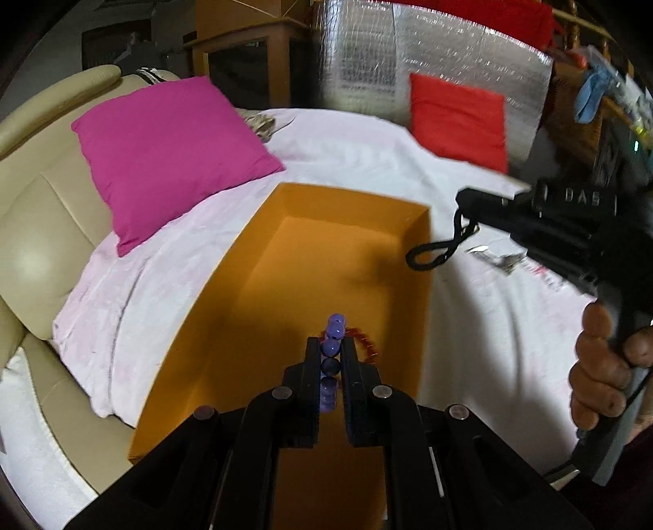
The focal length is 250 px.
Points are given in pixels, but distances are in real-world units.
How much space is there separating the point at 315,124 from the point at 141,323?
615mm

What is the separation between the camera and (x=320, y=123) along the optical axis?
23.20 inches

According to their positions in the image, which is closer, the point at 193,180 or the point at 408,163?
the point at 193,180

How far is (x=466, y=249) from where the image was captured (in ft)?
1.084

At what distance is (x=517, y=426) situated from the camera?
0.553 feet

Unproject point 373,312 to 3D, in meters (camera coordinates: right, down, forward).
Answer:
(0.049, 0.034, 0.257)

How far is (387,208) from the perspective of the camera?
0.980 feet

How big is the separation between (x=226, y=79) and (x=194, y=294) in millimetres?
941

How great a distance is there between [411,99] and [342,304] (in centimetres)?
91.6

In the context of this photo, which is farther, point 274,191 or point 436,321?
point 274,191

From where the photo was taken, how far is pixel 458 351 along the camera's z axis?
0.752 feet

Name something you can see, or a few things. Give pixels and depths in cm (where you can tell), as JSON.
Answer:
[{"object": "purple bead bracelet", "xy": [332, 359]}, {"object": "orange box", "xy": [253, 261], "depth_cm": 29.3}, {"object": "black cord", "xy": [441, 248]}]

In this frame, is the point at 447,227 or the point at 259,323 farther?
the point at 447,227

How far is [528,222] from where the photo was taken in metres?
0.121

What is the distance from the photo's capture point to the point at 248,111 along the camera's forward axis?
0.672 metres

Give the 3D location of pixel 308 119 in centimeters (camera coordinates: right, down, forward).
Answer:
(-4.9, -44.7, 59.4)

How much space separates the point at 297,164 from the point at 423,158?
0.316 meters

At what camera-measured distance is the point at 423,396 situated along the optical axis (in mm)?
203
